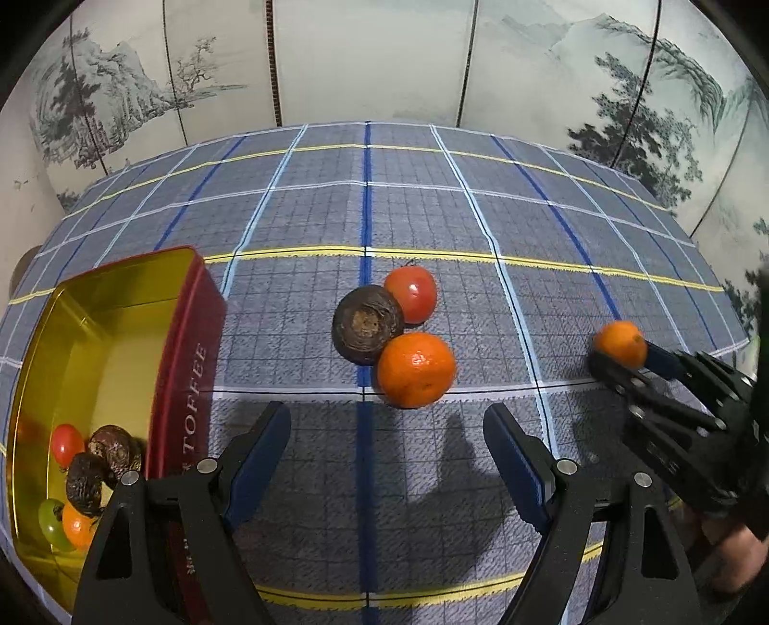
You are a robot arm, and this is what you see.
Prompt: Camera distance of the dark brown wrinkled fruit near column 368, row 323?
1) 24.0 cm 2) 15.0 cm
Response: 2

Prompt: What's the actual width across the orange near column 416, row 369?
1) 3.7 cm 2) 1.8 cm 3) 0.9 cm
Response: 1

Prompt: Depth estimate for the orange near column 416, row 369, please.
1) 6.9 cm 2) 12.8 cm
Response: 2

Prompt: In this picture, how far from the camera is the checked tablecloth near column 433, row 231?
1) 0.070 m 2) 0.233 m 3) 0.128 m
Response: 2

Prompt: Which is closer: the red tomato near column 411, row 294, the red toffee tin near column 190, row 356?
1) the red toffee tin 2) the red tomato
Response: 1

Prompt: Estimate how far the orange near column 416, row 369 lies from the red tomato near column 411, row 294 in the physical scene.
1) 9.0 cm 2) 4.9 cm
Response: 2

